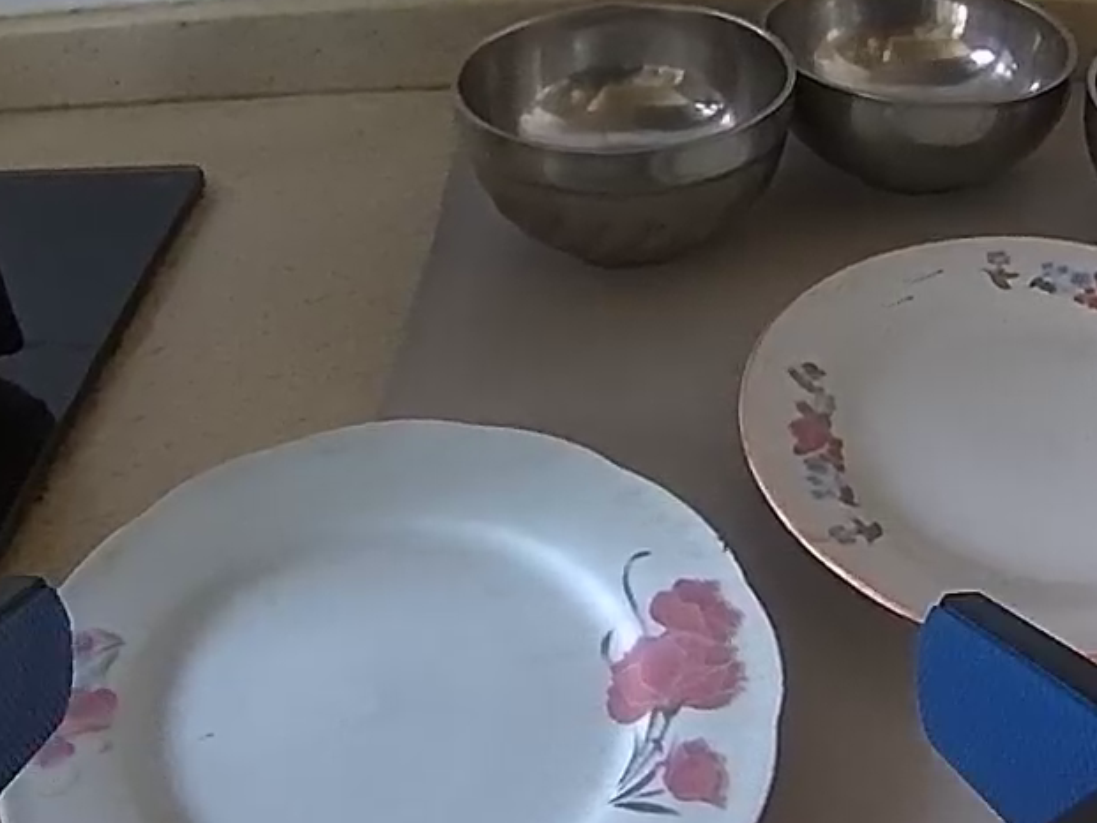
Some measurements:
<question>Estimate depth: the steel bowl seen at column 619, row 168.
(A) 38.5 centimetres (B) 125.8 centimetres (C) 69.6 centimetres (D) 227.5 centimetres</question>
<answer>A</answer>
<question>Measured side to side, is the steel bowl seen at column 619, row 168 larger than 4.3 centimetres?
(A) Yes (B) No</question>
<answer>A</answer>
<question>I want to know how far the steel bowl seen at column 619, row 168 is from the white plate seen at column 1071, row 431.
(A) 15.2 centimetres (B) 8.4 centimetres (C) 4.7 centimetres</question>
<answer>A</answer>
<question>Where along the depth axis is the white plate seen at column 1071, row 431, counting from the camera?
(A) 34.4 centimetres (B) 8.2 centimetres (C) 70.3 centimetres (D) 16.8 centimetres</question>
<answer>A</answer>
